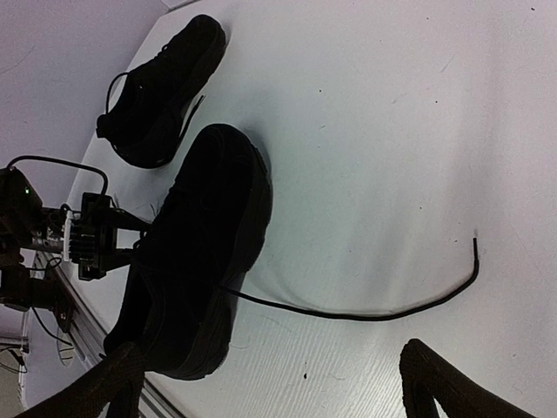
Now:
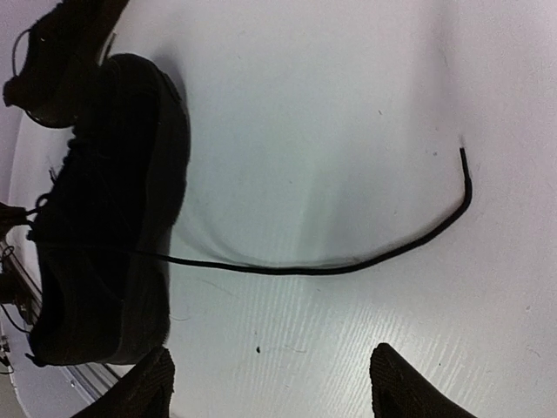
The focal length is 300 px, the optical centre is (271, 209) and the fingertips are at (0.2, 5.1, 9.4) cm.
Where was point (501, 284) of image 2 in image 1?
[495, 336]
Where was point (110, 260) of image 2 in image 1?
[198, 290]
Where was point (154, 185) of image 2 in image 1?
[242, 238]
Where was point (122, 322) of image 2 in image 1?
[195, 341]
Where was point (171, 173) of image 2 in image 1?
[254, 230]
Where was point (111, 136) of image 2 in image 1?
[214, 193]
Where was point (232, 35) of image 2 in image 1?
[314, 126]
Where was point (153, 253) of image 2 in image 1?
[232, 290]
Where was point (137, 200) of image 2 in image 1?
[228, 248]
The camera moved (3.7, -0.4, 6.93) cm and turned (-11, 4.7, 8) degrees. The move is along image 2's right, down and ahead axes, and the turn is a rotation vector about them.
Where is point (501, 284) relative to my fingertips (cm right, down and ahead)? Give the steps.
Match in image 1: (495, 336)
Lens distortion: too large to triangulate
Estimated depth ≈ 13.5 cm
Right of the camera ≈ 13.3 cm
Down from the camera ≈ 4.4 cm
Offset = (right, down, depth) − fingertips = (13.3, 4.4, 13.5) − (0.2, 5.1, 9.4) = (13.1, -0.7, 4.1) cm
Would the fingertips close on that exact spot? no
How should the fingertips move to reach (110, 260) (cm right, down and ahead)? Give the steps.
Match in image 1: (198, 290)
Lens distortion: too large to triangulate
Estimated depth ≈ 19.3 cm
Right of the camera ≈ -11.7 cm
Down from the camera ≈ 3.7 cm
Offset = (right, down, depth) − fingertips = (-11.7, 3.7, 19.3) − (0.2, 5.1, 9.4) = (-11.9, -1.4, 9.9) cm
Would the fingertips close on that exact spot? no
